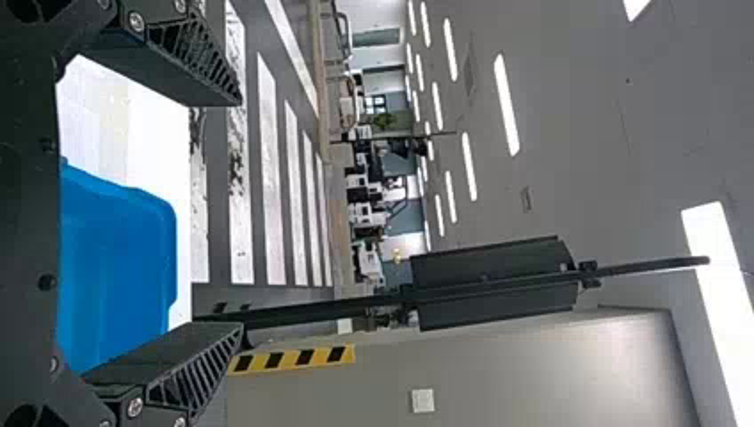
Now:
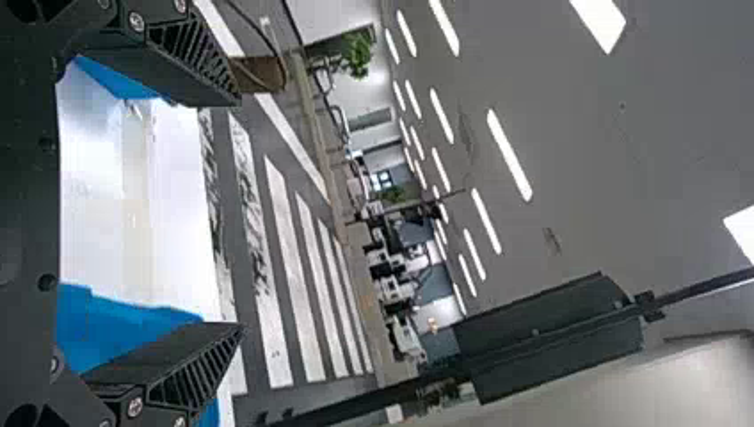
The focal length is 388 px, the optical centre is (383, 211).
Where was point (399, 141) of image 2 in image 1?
[402, 67]
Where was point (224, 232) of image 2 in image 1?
[205, 125]
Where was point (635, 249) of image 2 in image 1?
[598, 222]
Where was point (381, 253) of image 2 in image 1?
[361, 178]
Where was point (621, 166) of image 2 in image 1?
[608, 141]
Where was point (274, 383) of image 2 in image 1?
[236, 279]
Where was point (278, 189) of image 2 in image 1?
[267, 92]
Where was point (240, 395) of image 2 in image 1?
[201, 283]
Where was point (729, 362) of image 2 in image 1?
[646, 334]
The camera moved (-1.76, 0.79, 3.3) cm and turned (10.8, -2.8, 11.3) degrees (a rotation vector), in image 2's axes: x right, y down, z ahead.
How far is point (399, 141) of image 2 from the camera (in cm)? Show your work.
In image 1: (402, 67)
Lens distortion: small
With the camera's turn undone = (402, 67) rotated by (-10.8, 2.8, -11.3) degrees = (399, 142)
Parallax in y = 142 − 141 = 1 px, too small to triangulate
Depth ≈ 889.0 cm
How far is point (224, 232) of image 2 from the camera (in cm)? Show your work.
In image 1: (205, 125)
Lens distortion: small
With the camera's turn undone = (205, 125) rotated by (-10.8, 2.8, -11.3) degrees = (224, 233)
Parallax in y = 233 − 232 = 1 px, too small to triangulate
Depth ≈ 251.6 cm
